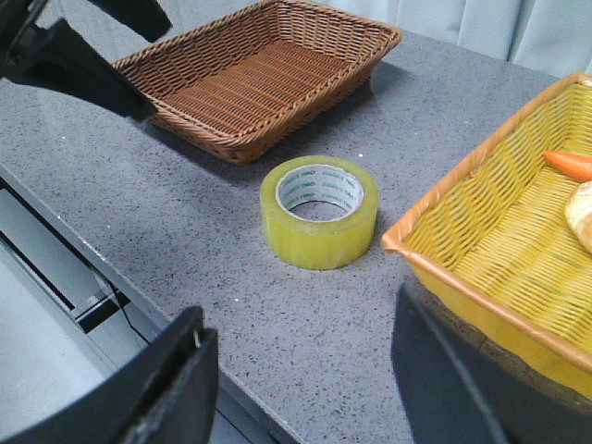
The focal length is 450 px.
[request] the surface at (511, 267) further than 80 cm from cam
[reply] No.
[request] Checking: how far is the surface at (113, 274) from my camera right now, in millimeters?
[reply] 427 mm.
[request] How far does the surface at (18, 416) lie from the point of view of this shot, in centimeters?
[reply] 115.0 cm.
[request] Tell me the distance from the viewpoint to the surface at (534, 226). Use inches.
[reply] 17.3 in.
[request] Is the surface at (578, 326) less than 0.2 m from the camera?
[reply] No.
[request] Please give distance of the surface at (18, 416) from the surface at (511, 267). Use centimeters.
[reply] 124.6 cm.
